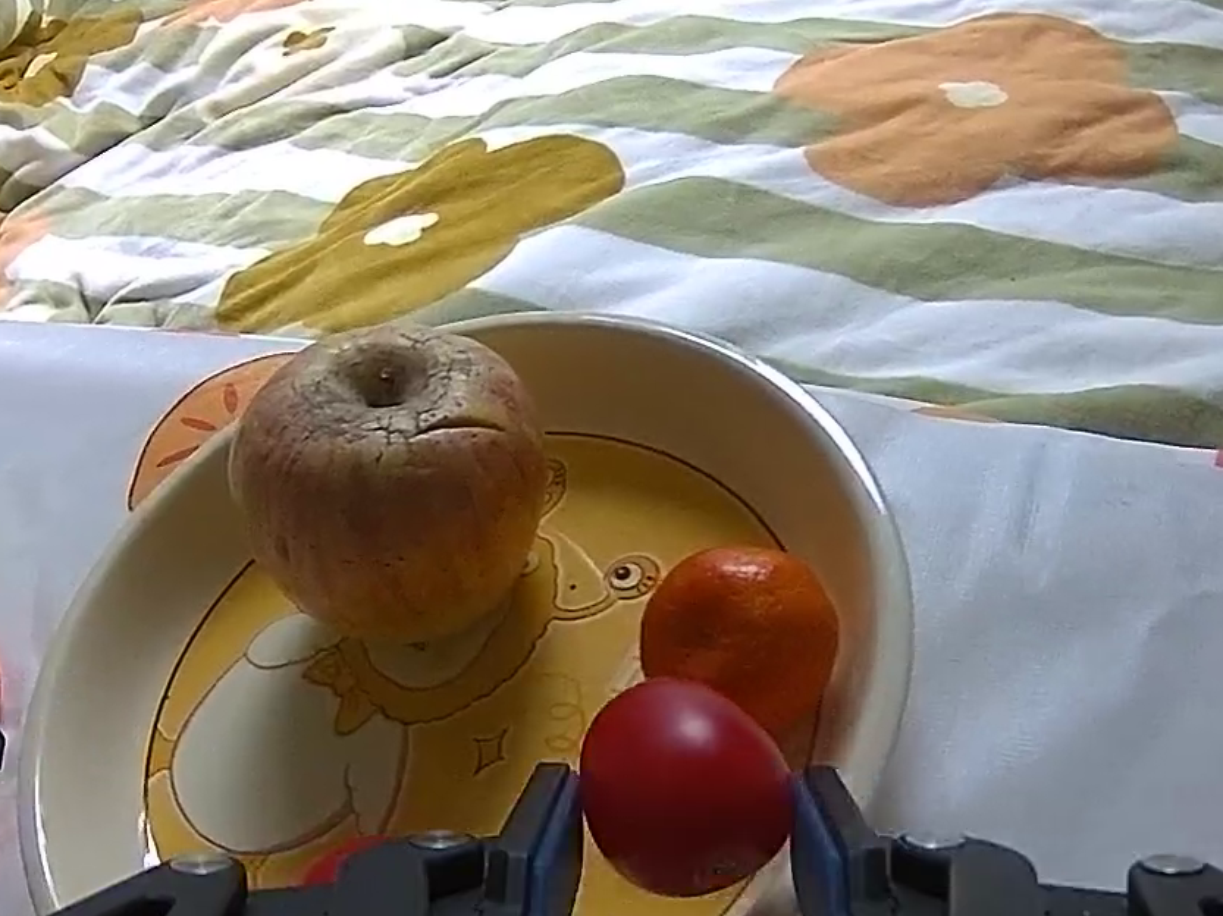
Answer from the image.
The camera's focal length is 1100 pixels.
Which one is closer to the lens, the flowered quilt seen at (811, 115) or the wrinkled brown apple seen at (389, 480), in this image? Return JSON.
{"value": "wrinkled brown apple"}
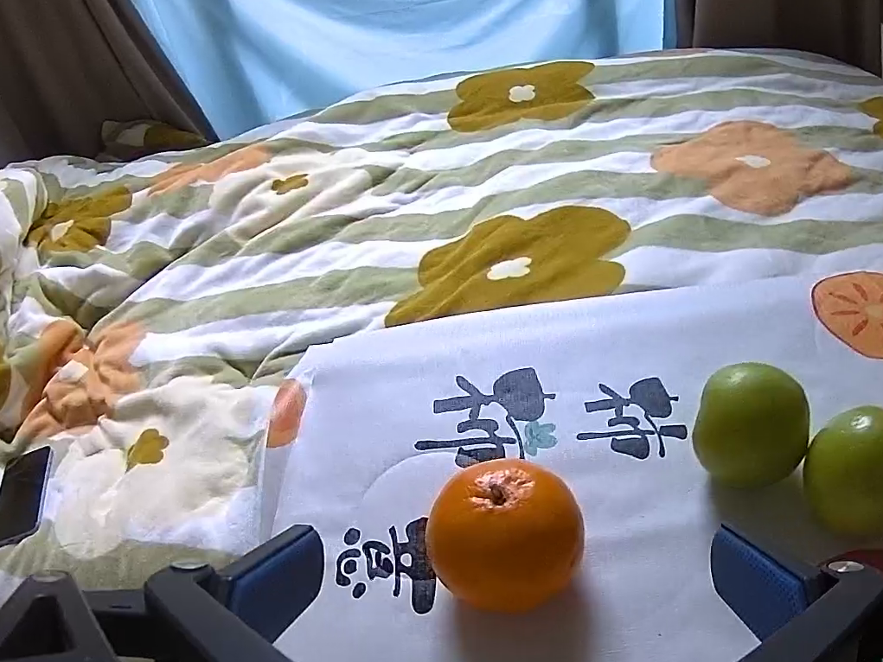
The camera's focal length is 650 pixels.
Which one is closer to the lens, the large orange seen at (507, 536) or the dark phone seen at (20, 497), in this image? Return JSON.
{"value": "large orange"}
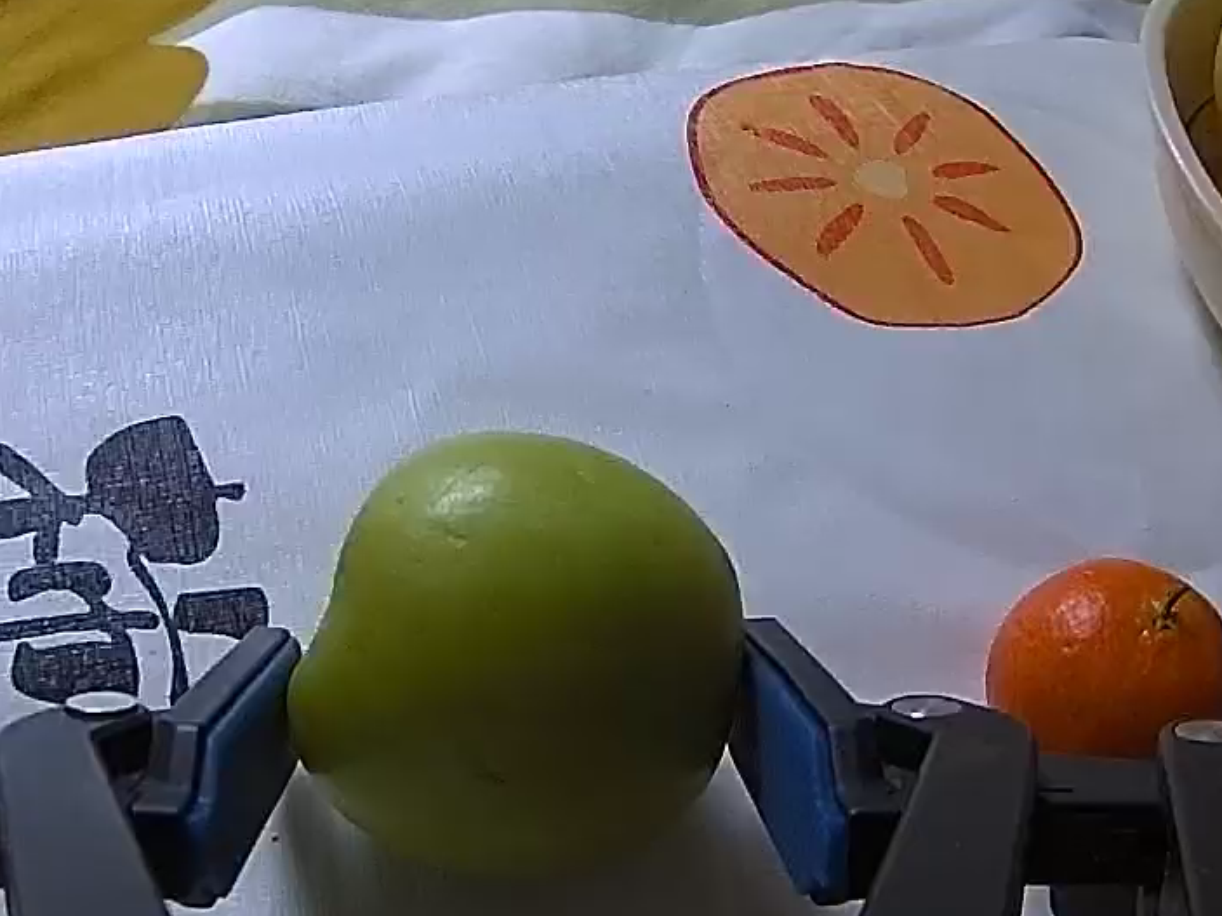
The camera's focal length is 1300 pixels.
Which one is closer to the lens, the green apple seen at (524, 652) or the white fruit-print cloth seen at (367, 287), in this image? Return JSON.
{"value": "green apple"}
